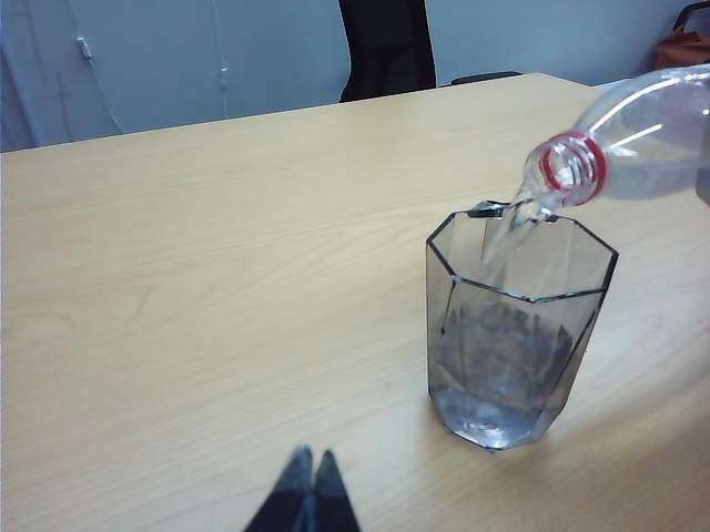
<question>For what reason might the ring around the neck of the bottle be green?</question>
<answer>The ring is red, not green.</answer>
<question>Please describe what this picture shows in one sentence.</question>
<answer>A clear liquid is being poured from a transparent bottle into a smoky-grey faceted glass on a light wooden table, with a black chair in the background.</answer>
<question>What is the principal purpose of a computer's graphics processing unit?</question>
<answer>Rendering images and graphics.</answer>
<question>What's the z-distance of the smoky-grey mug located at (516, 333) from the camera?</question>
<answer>approximately 0.21 m</answer>
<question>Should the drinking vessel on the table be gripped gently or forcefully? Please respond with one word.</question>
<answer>Gently</answer>
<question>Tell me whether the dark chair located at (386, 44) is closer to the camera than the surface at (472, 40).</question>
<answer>yes</answer>
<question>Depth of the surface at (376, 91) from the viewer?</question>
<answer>approximately 1.63 m</answer>
